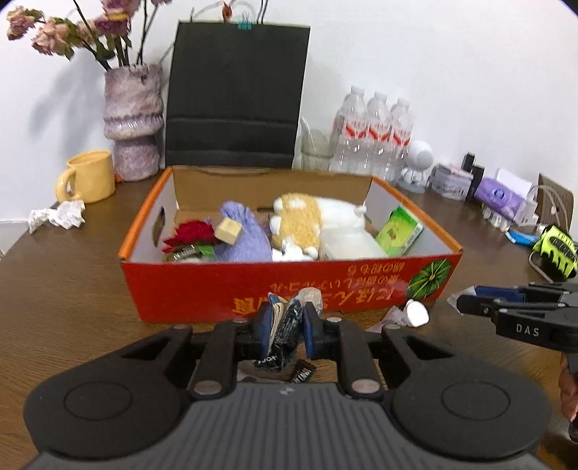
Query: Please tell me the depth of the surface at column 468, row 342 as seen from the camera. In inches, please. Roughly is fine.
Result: The surface at column 468, row 342 sits about 9 inches away.
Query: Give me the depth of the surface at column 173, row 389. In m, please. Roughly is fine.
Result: I'd estimate 0.05 metres.
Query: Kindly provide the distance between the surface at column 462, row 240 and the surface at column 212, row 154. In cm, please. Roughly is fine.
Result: Around 51 centimetres.
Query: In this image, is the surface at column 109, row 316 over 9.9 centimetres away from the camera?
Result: Yes.
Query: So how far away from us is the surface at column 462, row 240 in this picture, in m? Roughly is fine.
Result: I'd estimate 0.45 metres.
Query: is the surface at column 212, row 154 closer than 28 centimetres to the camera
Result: No.
